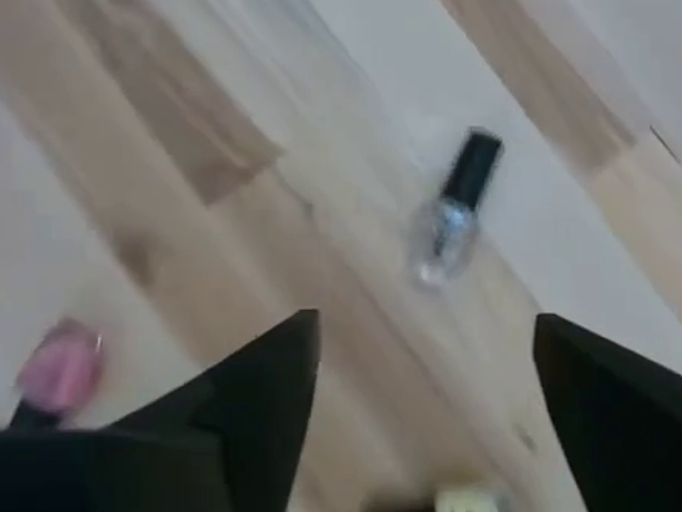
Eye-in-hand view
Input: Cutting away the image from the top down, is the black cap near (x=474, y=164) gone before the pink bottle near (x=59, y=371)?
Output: yes
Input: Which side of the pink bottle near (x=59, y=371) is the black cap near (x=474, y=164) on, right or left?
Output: right
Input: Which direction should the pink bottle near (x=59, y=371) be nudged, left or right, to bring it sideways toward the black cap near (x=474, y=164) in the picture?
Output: right
